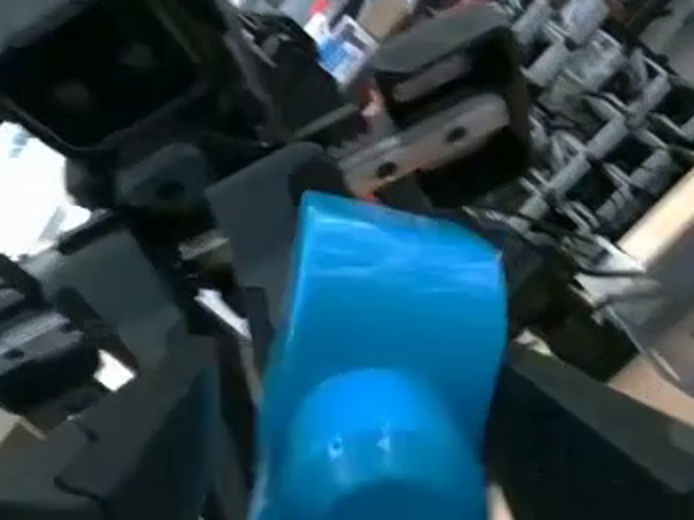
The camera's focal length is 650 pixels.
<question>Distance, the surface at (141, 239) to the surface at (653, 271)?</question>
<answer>roughly 522 mm</answer>
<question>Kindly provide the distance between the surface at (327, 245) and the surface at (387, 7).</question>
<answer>roughly 2134 mm</answer>
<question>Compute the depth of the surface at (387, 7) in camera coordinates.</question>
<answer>roughly 2067 mm</answer>
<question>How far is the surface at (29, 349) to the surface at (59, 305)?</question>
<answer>roughly 36 mm</answer>
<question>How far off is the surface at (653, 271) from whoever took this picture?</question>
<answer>roughly 579 mm</answer>
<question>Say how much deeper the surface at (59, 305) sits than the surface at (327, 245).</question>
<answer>roughly 62 mm</answer>
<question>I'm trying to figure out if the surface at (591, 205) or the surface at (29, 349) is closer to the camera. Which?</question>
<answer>the surface at (29, 349)</answer>
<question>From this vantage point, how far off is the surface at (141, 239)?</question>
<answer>roughly 162 mm</answer>
